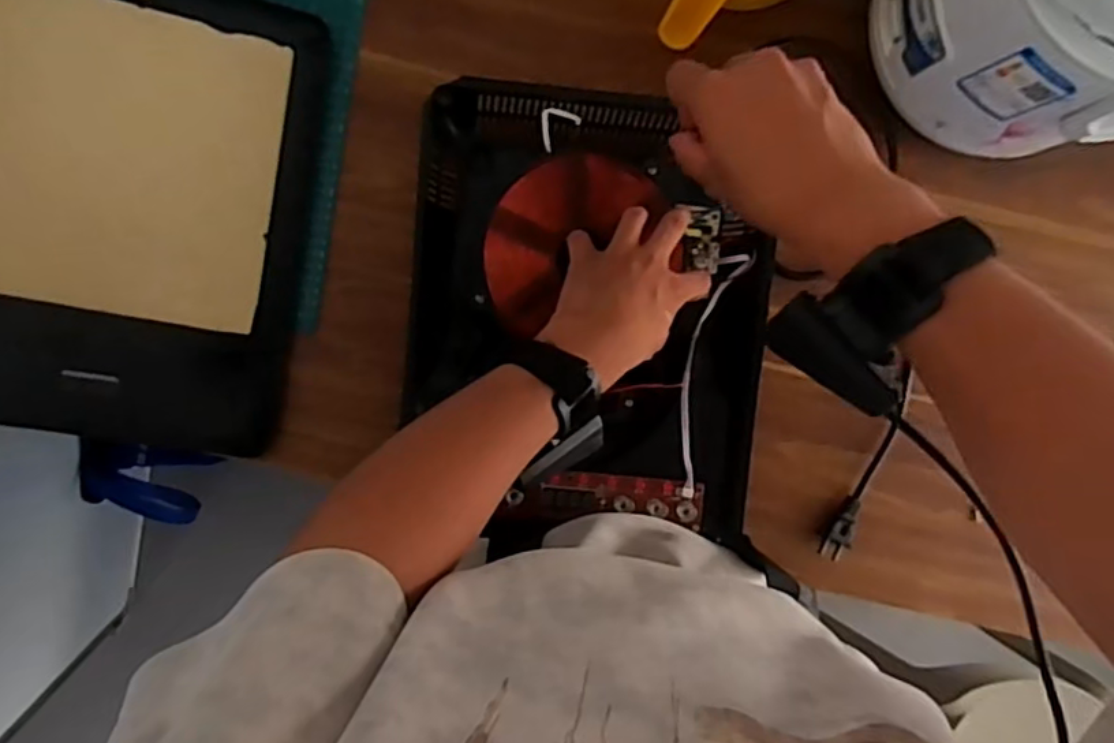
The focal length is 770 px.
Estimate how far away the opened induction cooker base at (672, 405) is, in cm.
60.5
